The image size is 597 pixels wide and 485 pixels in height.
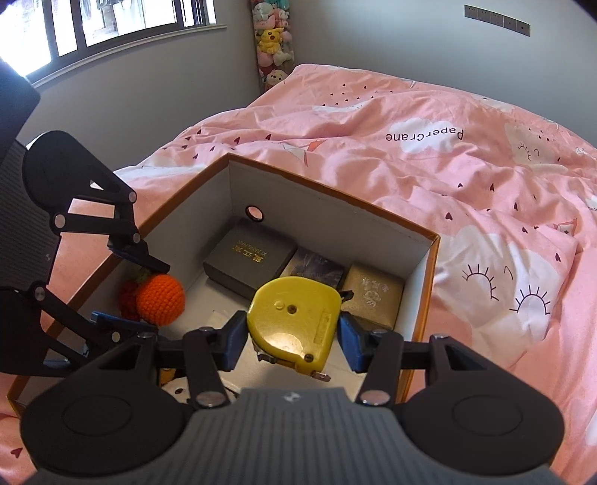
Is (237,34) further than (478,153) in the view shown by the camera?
Yes

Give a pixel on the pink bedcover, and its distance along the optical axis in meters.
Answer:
(466, 168), 0.426 meters

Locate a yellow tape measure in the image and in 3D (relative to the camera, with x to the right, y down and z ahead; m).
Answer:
(294,320), at (0.000, 0.035, 0.138)

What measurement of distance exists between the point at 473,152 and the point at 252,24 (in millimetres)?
1920

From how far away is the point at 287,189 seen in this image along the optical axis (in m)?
0.27

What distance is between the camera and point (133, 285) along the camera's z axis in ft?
0.62

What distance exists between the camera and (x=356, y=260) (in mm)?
286

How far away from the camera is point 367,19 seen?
1.30 meters

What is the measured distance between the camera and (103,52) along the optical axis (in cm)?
84.5

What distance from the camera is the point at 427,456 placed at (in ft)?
0.12

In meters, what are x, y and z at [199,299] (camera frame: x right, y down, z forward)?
(-0.100, 0.051, 0.282)

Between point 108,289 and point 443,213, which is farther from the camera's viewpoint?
point 443,213

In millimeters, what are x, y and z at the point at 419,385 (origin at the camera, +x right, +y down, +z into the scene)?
(116, 123, 217)

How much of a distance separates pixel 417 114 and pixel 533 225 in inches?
13.78

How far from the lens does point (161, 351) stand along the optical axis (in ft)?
0.28

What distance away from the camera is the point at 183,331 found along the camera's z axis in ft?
0.84

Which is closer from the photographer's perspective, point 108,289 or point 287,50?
point 108,289

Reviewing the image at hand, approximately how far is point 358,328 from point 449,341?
0.140 ft

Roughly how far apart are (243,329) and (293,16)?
2168mm
